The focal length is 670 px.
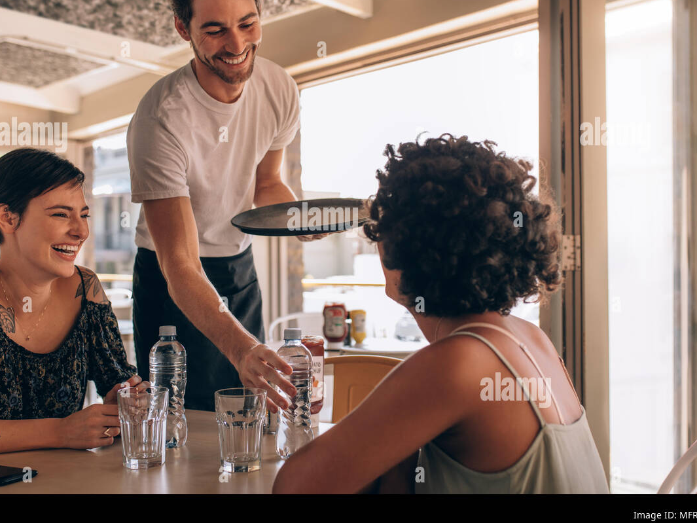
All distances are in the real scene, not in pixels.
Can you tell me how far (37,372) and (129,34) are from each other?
318 cm

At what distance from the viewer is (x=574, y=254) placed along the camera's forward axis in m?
2.03

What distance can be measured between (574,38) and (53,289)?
164 cm

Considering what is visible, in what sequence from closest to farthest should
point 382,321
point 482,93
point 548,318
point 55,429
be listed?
1. point 55,429
2. point 548,318
3. point 482,93
4. point 382,321

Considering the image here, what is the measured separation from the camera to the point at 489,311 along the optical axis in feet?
3.43

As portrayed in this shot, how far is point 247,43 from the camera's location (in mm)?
1688

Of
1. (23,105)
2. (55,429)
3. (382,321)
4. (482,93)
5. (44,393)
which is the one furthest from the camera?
(23,105)

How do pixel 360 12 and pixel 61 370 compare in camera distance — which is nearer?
pixel 61 370

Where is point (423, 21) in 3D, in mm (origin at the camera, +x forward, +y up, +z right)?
(3296, 1188, 371)

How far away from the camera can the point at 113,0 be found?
11.6 ft

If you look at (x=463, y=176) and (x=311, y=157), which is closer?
(x=463, y=176)

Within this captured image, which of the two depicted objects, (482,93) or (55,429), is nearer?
(55,429)

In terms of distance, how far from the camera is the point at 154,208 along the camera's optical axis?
1637 mm

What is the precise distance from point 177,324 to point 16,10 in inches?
112

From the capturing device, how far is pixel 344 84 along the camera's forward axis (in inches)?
154

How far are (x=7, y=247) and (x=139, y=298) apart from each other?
402mm

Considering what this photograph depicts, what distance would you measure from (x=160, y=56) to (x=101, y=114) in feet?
4.03

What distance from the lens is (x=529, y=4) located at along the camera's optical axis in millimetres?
2934

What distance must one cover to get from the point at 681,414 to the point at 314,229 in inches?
70.4

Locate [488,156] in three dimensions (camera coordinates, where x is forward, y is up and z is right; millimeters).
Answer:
(1056, 165, 220)

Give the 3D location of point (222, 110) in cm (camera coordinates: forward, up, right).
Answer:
(181, 41, -35)

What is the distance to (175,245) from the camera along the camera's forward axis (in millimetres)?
1573

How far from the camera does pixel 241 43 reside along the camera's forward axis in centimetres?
167
